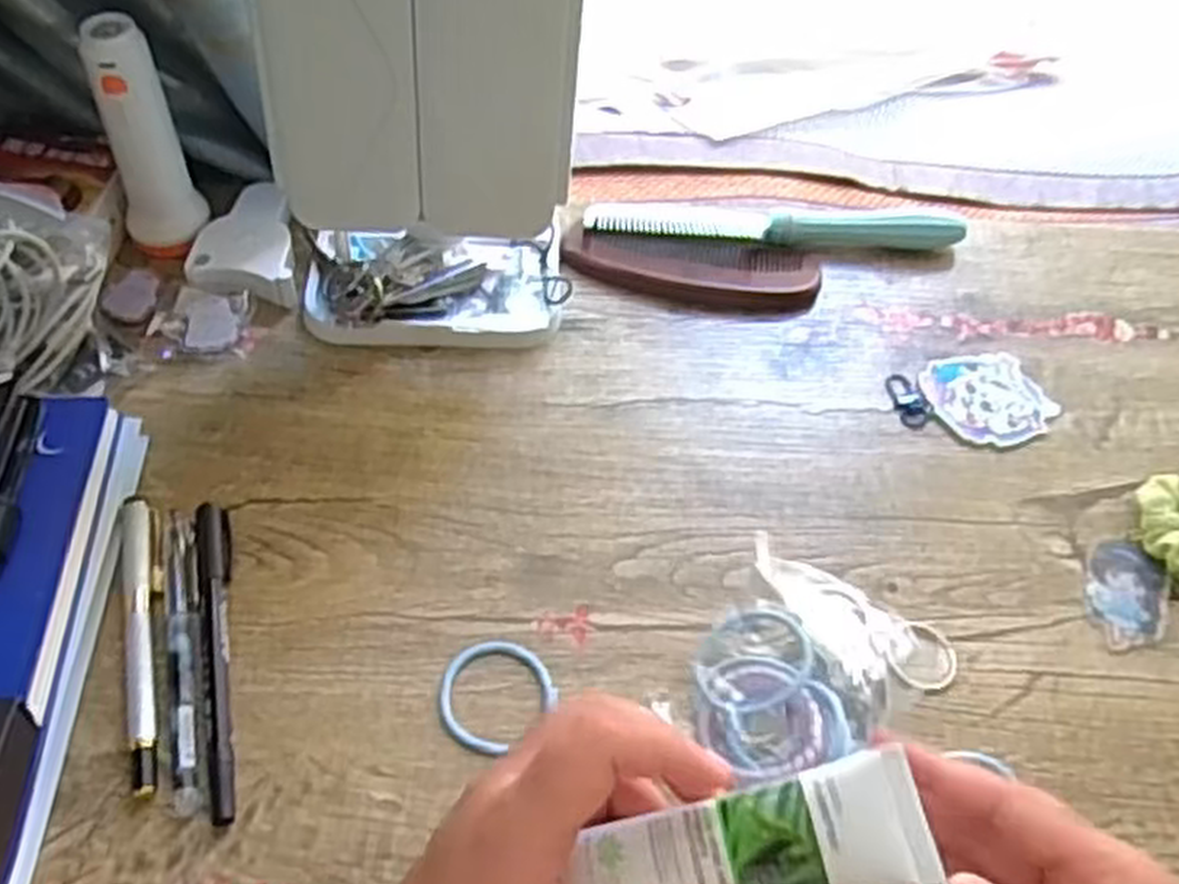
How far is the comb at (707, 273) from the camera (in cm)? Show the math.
Edges: (561, 256), (821, 287)
Actual size parallel to the image plane ≈ 15.2 cm
Apparent size = √((821 − 561)² + (287 − 256)²) = 262 px
Focal length ≈ 1010 px
Distance = focal length × actual size ÷ apparent size = 1010 × 15.2 ÷ 262 = 58.6 cm
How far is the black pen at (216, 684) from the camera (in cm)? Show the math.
Edges: (212, 503), (218, 828)
Actual size parallel to the image plane ≈ 13.8 cm
Apparent size = √((218 − 212)² + (828 − 503)²) = 325 px
Distance = focal length × actual size ÷ apparent size = 1010 × 13.8 ÷ 325 = 42.9 cm
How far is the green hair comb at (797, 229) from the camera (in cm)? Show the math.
Edges: (582, 222), (967, 232)
Actual size parallel to the image plane ≈ 22.8 cm
Apparent size = √((967 − 582)² + (232 − 222)²) = 385 px
Distance = focal length × actual size ÷ apparent size = 1010 × 22.8 ÷ 385 = 59.8 cm
